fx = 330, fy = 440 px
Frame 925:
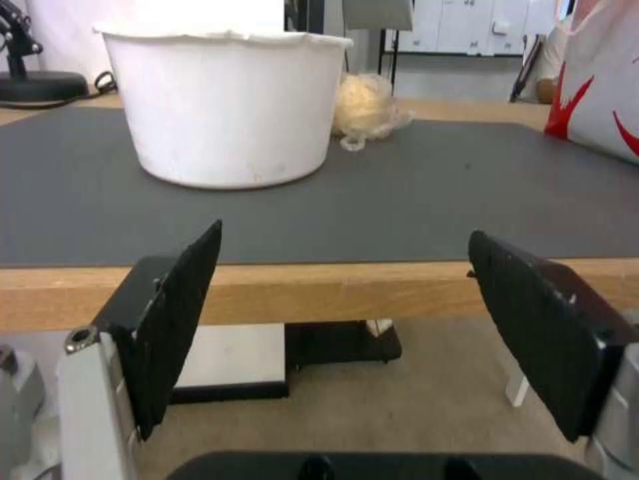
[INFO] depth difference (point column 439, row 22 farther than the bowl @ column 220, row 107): 93 inches
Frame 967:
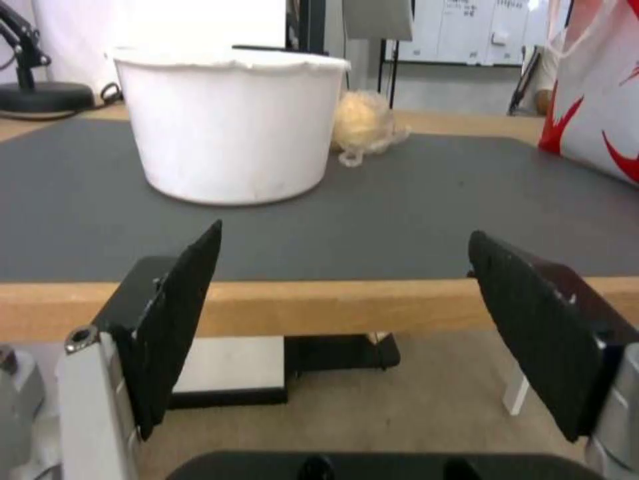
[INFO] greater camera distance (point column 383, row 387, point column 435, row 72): point column 435, row 72
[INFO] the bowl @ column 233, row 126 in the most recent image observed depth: 10 inches
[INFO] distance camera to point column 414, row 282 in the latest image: 9 inches
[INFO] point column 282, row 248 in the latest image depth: 10 inches
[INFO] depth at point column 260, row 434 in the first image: 40 inches
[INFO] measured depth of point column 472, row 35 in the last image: 105 inches
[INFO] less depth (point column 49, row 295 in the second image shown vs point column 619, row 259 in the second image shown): point column 49, row 295 in the second image shown
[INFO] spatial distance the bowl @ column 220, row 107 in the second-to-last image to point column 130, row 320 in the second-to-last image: 7 inches
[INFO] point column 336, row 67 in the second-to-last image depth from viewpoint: 11 inches
